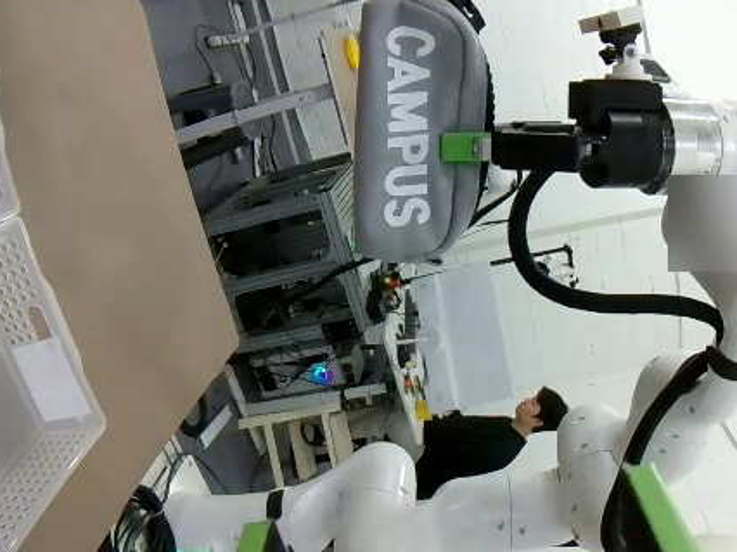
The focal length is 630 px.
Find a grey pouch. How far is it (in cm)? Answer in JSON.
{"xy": [422, 61], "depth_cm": 46.5}
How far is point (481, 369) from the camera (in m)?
2.629
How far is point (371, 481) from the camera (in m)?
0.845
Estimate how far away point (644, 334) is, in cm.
353.6
